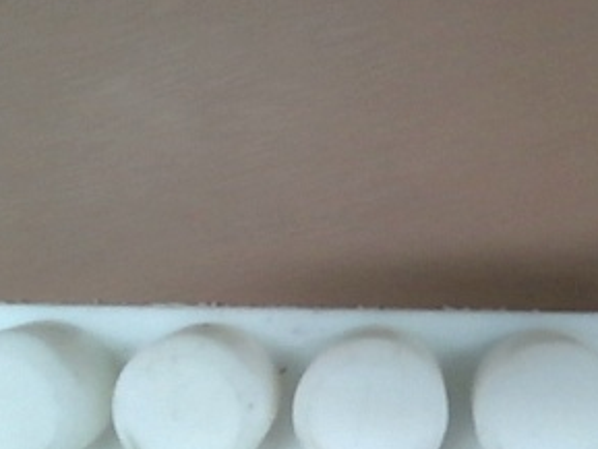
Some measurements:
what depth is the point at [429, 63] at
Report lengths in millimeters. The camera is 156mm from the point at [429, 63].
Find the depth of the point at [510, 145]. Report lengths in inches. Maybe 6.1in.
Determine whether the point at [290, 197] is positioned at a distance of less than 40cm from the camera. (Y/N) Y
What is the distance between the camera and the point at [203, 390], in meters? It's 0.132m away.
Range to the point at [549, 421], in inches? I'd say 4.8in.
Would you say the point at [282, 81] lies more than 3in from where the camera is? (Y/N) Y
